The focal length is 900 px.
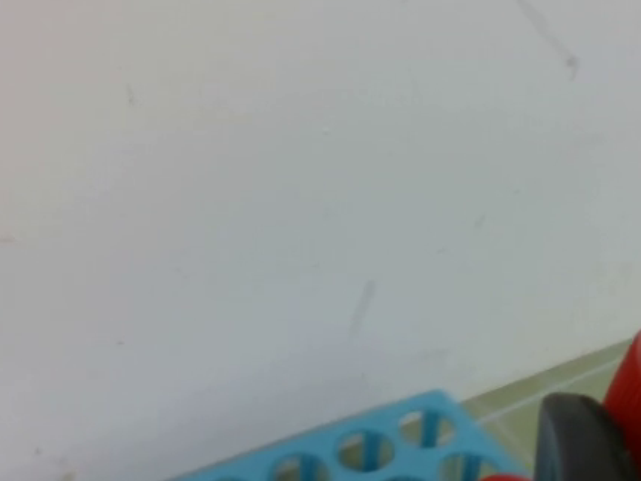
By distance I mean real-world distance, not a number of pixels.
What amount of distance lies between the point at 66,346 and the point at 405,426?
14.2cm

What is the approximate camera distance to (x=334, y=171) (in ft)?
1.120

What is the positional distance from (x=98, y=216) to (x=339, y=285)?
10.8cm

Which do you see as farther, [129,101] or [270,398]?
[270,398]

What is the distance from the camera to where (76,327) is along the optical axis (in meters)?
0.322

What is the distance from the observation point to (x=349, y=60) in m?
0.321

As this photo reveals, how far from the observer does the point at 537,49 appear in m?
0.362

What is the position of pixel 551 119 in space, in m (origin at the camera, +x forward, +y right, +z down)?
(0.385, 0.100, -0.052)

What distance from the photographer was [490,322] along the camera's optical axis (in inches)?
16.97

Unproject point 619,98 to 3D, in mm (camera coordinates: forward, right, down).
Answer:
(401, 135, -64)

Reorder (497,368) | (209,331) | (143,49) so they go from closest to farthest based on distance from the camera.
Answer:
(143,49) → (209,331) → (497,368)

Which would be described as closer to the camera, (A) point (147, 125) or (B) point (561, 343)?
(A) point (147, 125)

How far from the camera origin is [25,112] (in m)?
0.277

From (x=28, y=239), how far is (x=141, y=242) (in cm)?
3.7

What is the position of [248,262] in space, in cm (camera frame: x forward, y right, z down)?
(34.3, -2.7, 0.8)

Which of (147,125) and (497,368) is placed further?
(497,368)

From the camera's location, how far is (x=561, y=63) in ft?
1.222

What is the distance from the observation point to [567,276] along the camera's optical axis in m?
0.444

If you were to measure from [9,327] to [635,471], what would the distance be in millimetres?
257

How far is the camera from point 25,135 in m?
0.281

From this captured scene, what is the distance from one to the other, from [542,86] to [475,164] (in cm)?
4.3

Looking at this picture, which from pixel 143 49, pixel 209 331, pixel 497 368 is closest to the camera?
pixel 143 49

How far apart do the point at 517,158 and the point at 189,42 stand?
16.2cm
